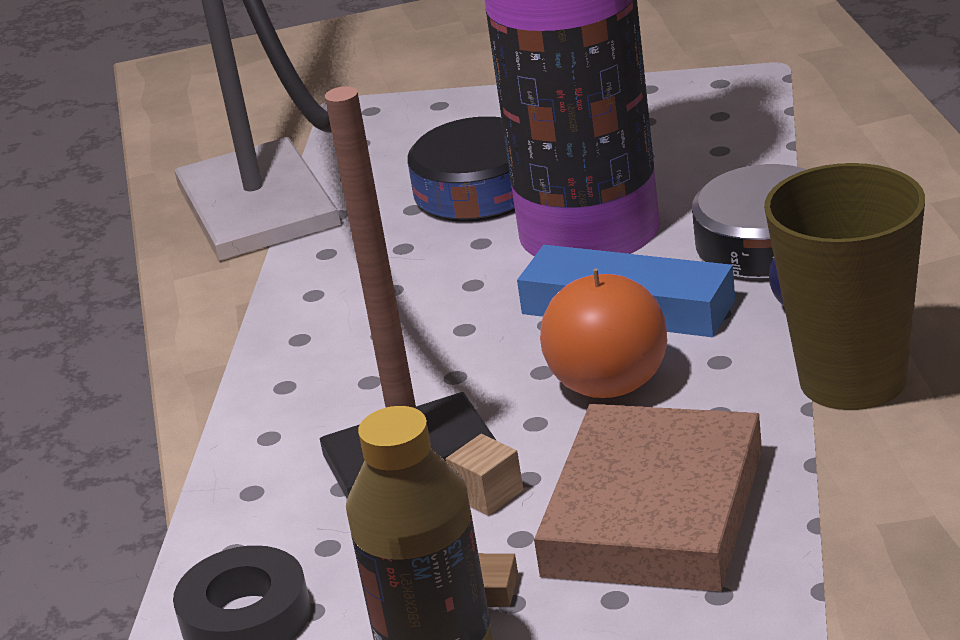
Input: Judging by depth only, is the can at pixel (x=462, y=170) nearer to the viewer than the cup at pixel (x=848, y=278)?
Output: no
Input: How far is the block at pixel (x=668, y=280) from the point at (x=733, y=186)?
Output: about 9.3 centimeters
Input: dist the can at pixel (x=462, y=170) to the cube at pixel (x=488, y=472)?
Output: about 30.8 centimeters
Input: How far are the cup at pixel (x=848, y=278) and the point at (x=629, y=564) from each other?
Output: about 18.4 centimeters
